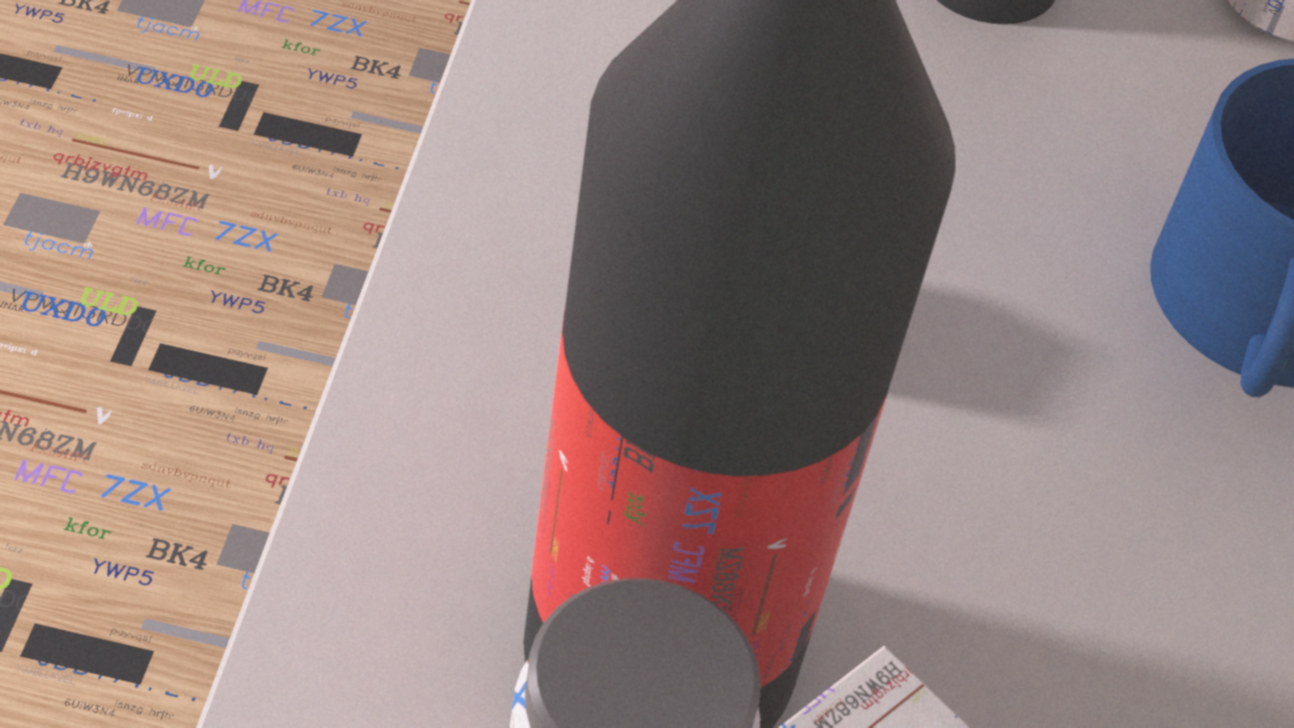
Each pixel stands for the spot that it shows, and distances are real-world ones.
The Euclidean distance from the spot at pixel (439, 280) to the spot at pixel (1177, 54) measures 32.9 cm.
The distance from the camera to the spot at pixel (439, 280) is 79.3 cm.
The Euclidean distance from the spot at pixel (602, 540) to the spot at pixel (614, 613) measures 5.0 cm.
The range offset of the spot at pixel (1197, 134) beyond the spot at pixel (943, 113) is 35.4 cm.
